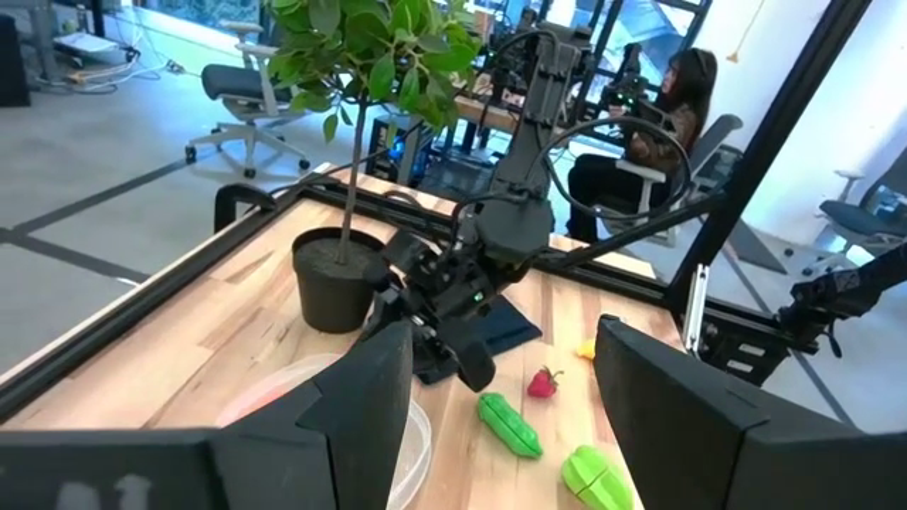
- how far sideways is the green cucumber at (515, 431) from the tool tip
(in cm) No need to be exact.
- 5cm to the right
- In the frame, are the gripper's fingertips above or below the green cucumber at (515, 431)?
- above
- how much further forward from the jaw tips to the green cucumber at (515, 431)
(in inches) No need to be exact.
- 12in
